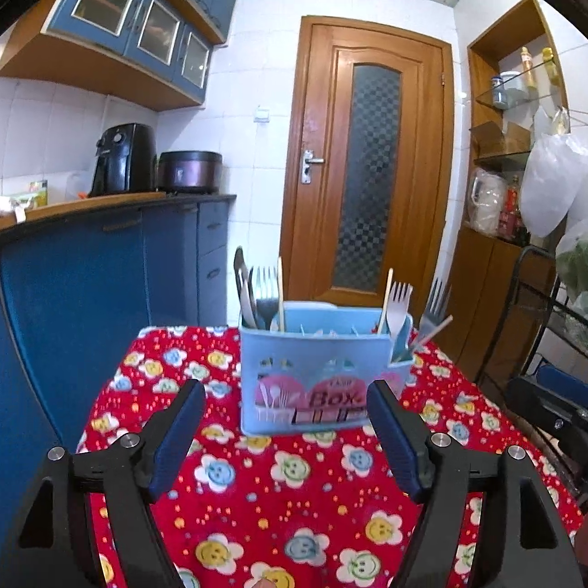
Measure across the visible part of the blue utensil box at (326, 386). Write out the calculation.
Actual size ≈ 14.1 cm
Endpoints: (325, 308), (327, 430)
Apparent size = √((327 − 325)² + (430 − 308)²) = 122 px
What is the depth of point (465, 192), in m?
1.126
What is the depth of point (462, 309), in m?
1.106
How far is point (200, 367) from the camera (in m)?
0.408
